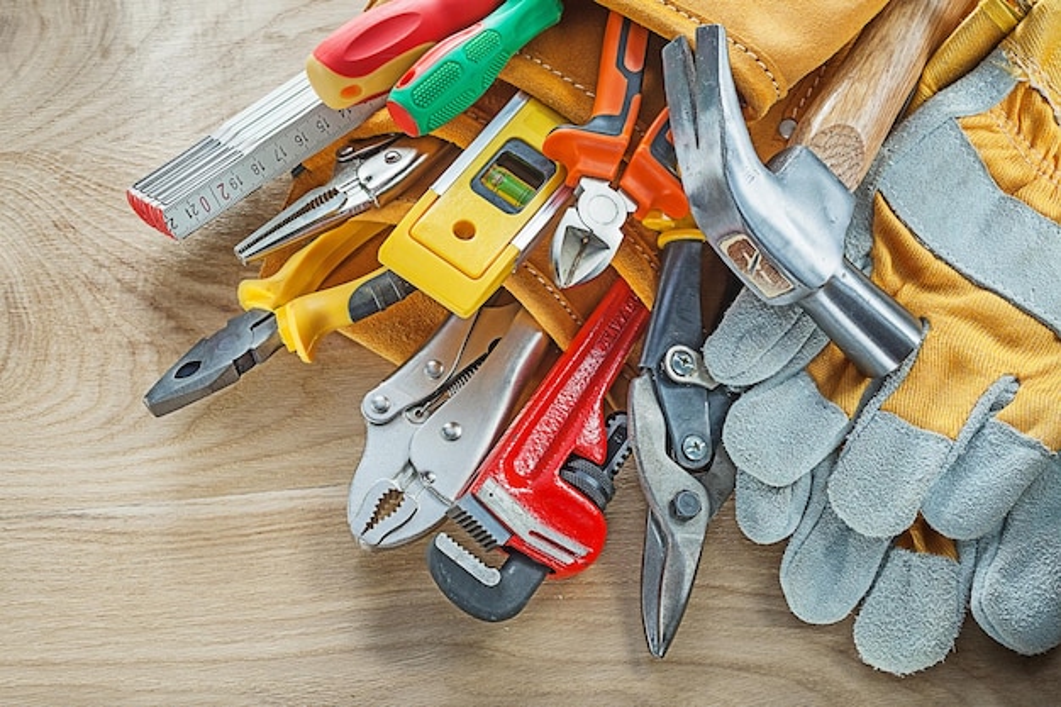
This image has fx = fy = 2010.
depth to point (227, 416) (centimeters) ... 76.7
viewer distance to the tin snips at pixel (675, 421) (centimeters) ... 72.2
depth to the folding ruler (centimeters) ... 75.5
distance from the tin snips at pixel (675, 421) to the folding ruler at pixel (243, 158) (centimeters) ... 19.0
